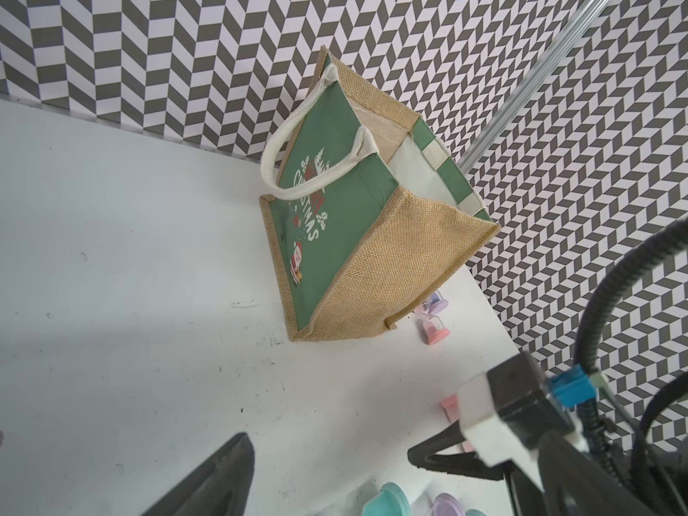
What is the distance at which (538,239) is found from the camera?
67.2 cm

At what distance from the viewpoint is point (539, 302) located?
0.67m

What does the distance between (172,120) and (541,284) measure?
813 mm

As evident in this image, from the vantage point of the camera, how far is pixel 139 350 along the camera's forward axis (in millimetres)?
292

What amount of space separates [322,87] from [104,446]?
1.233 ft

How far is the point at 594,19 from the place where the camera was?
0.59 m

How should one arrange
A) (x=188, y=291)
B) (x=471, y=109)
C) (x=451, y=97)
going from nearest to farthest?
(x=188, y=291) → (x=451, y=97) → (x=471, y=109)

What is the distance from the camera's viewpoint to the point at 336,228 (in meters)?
0.31

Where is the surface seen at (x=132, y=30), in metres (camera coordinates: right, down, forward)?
(-0.258, -0.263, 0.397)

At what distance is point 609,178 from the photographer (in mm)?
561

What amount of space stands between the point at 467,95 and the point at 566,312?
53.0 cm

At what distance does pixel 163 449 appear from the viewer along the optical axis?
0.843 feet

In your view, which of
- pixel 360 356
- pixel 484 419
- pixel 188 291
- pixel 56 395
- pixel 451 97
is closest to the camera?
pixel 484 419

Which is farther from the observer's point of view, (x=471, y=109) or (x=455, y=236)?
(x=471, y=109)

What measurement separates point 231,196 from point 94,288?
21.1 cm

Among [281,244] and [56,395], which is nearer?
[56,395]

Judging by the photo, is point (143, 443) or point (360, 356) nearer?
point (143, 443)

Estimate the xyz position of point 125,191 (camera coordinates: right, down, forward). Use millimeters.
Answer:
(-265, -76, 387)

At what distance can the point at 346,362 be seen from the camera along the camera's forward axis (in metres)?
0.40

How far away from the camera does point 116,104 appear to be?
444 mm

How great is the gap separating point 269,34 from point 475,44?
411 millimetres

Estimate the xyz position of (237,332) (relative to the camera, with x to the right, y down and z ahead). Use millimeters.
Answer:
(-121, 82, 347)

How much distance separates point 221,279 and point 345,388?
0.671 feet
